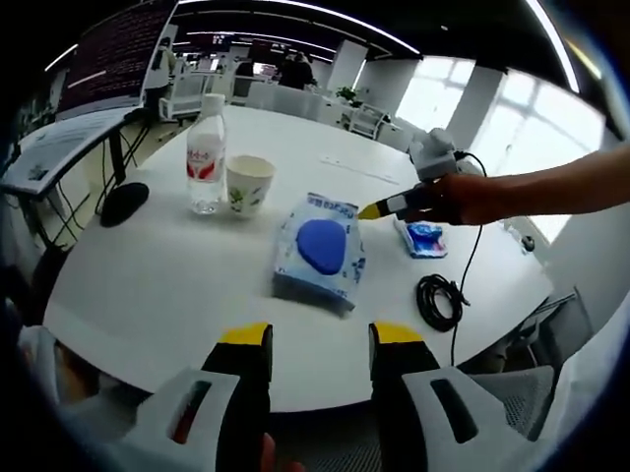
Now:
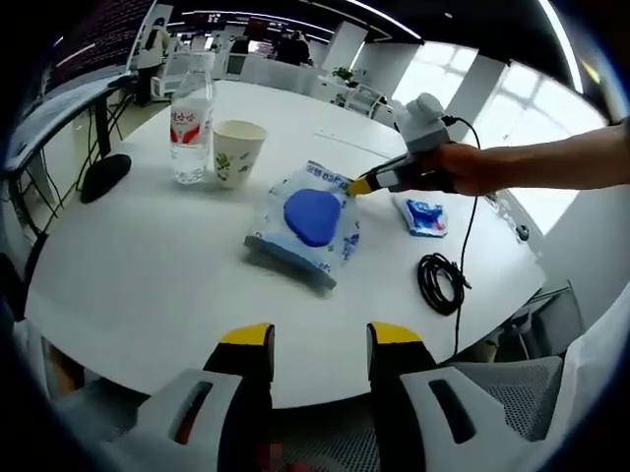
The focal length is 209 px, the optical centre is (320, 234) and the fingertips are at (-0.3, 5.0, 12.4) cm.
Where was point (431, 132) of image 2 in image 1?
[441, 161]
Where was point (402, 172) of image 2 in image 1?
[410, 197]
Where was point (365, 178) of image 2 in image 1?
[376, 206]
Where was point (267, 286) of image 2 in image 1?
[282, 310]
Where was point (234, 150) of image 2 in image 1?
[247, 186]
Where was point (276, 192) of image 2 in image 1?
[287, 227]
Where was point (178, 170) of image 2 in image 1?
[194, 200]
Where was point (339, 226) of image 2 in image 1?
[346, 252]
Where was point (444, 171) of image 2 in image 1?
[451, 197]
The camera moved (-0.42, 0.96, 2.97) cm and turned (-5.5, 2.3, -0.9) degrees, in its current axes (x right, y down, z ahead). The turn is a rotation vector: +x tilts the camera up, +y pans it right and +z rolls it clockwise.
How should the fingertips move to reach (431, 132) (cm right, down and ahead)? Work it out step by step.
In image 1: (441, 161)
Lens distortion: too large to triangulate
Estimated depth ≈ 21.6 cm
Right of the camera ≈ 14.2 cm
Down from the camera ≈ -13.1 cm
Offset = (right, down, depth) - fingertips = (14.2, -13.1, 21.6) - (-0.3, 5.0, 12.4) = (14.5, -18.1, 9.2) cm
Between the fingers? no
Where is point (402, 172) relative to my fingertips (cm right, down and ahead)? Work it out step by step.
In image 1: (410, 197)
Lens distortion: too large to triangulate
Estimated depth ≈ 26.4 cm
Right of the camera ≈ 11.2 cm
Down from the camera ≈ -8.6 cm
Offset = (right, down, depth) - fingertips = (11.2, -8.6, 26.4) - (-0.3, 5.0, 12.4) = (11.5, -13.6, 14.0) cm
Between the fingers? no
